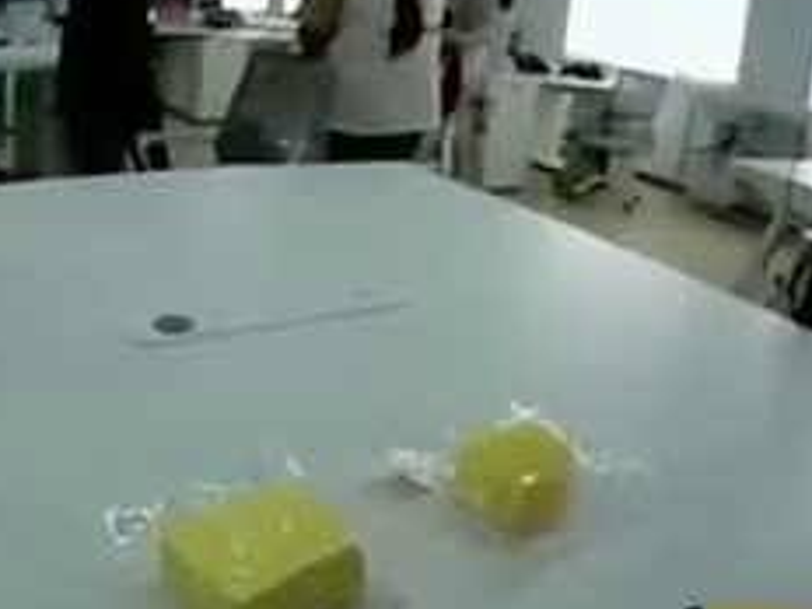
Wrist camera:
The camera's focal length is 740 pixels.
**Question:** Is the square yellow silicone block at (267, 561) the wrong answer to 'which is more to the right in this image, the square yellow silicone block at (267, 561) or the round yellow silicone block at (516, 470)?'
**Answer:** yes

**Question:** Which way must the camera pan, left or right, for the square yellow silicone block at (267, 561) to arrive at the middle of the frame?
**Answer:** left

